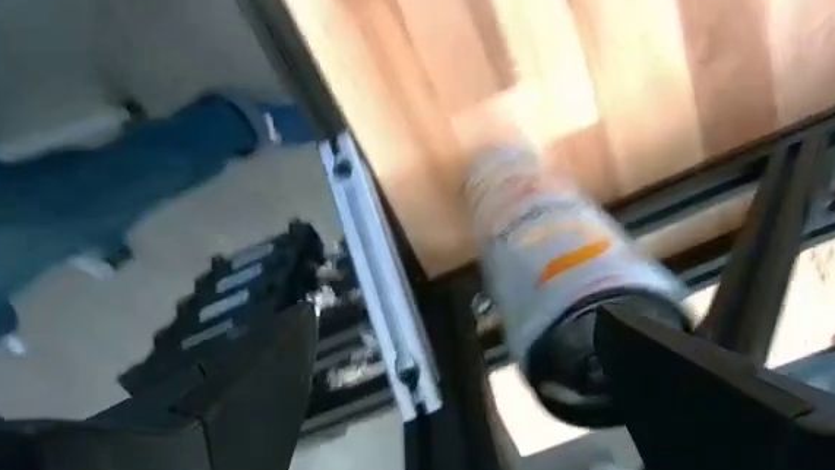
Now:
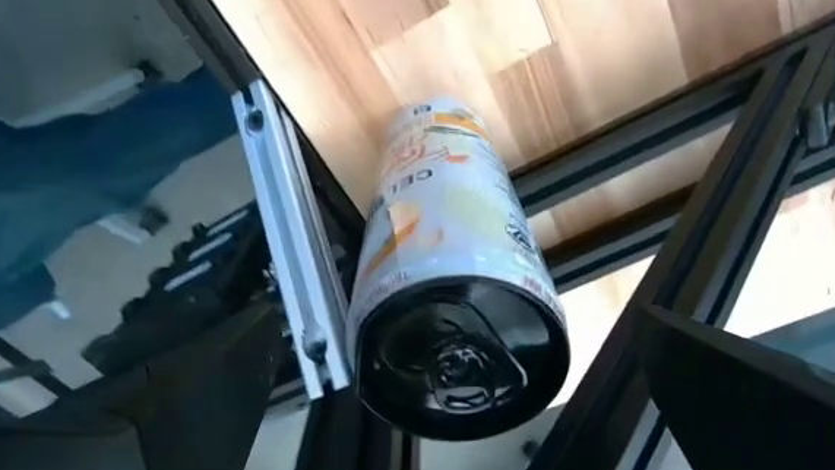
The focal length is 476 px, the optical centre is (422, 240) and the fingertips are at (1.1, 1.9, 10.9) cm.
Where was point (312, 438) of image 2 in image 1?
[417, 455]
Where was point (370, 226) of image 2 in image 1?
[493, 257]
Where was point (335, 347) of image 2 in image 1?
[427, 373]
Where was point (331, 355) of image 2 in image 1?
[424, 379]
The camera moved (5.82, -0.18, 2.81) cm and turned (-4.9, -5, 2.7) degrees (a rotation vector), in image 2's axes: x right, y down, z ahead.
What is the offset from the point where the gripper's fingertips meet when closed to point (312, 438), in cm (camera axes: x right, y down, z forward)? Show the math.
In image 1: (417, 455)
Lens distortion: small
Without the rotation = (417, 455) rotated by (4.9, 5, -2.7) degrees = (467, 407)
Shift in x = 467 - 312 = 155 px
Pixels from centre = 467 - 422 = 45 px
Depth = (focal length · move right - pixels from centre · move ahead) / shift = (476 · 5.82 - 45 · 2.81) / 155 = (2770.32 - 126.45) / 155 = 2643.87 / 155 = 17.1 cm
Right of the camera = (x - centre x) · depth / focal length = (312 - 422) · 17.1 / 476 = -4.0 cm
Down from the camera = (y - centre y) · depth / focal length = (438 - 240) · 17.1 / 476 = 7.1 cm
From the fingertips = (right, down, depth) - fingertips = (-4.0, 7.1, 17.1) - (1.1, 1.9, 10.9) = (-5.1, 5.2, 6.2) cm
If I closed now, would that point be between the fingertips? no
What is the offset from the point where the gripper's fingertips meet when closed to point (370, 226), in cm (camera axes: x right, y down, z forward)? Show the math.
In image 1: (493, 257)
Lens distortion: small
Without the rotation = (493, 257) rotated by (4.9, 5, -2.7) degrees = (536, 212)
Shift in x = 536 - 370 = 166 px
Pixels from centre = 536 - 422 = 114 px
Depth = (focal length · move right - pixels from centre · move ahead) / shift = (476 · 5.82 - 114 · 2.81) / 166 = (2770.32 - 320.34) / 166 = 2449.98 / 166 = 14.8 cm
Right of the camera = (x - centre x) · depth / focal length = (370 - 422) · 14.8 / 476 = -1.6 cm
Down from the camera = (y - centre y) · depth / focal length = (226 - 240) · 14.8 / 476 = -0.4 cm
From the fingertips = (right, down, depth) - fingertips = (-1.6, -0.4, 14.8) - (1.1, 1.9, 10.9) = (-2.7, -2.3, 3.9) cm
If I closed now, would that point be between the fingertips? no
